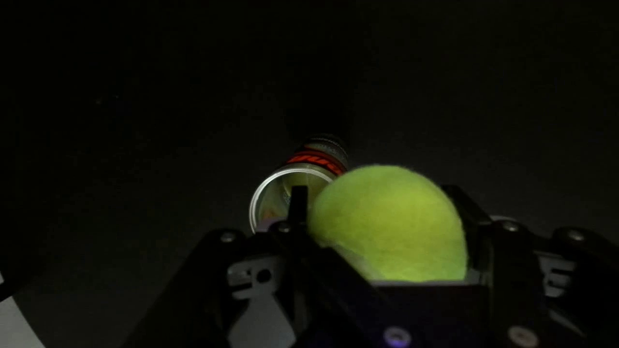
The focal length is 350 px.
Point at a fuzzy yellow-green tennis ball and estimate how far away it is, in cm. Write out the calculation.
Pixel: (383, 214)
Edges: (308, 220), (460, 225)
Size in pixels = sqrt((460 - 308)^2 + (225 - 220)^2) = 152 px
Actual size ≈ 5.8 cm
Distance from the camera = focal length * actual size / size in pixels = 350 * 5.8 / 152 = 13.4 cm
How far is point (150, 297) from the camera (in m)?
0.556
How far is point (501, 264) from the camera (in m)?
0.101
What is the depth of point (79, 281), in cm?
56.4
